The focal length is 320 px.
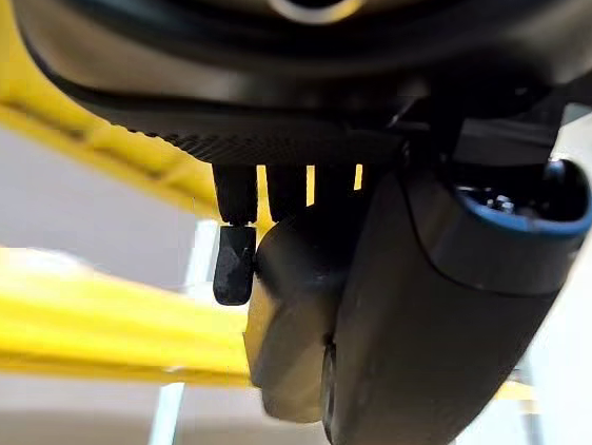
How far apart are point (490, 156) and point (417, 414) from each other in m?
0.072

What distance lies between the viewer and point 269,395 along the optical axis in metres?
0.126

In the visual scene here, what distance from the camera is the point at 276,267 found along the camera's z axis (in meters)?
0.110

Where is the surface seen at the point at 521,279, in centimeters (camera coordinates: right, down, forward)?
(4.6, 1.2, 6.3)

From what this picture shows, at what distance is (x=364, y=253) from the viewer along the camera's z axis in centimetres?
8.1

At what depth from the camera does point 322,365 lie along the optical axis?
0.113 m

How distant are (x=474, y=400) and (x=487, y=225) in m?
0.053

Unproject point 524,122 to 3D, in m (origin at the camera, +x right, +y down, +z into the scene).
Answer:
(0.043, -0.019, 0.058)

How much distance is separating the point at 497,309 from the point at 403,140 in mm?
42

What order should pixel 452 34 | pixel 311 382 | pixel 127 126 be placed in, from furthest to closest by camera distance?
pixel 311 382, pixel 127 126, pixel 452 34

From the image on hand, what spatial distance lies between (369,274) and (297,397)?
7.4 centimetres

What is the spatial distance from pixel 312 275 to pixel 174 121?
5.8 cm

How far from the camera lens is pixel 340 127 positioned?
6.4cm

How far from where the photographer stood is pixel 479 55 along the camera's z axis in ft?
0.166

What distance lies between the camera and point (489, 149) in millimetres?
60

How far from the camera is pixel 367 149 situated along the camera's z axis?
73 mm

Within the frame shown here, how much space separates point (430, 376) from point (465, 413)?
0.019 meters

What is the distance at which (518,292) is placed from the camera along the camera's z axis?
0.064 m

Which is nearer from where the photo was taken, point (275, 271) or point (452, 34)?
point (452, 34)

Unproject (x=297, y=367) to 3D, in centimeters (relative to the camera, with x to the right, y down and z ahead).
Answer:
(0.0, 5.3, 11.6)

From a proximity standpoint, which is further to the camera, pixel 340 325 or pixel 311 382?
pixel 311 382

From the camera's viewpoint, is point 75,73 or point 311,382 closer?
point 75,73

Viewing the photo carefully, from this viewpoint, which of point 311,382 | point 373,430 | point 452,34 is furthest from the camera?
point 311,382
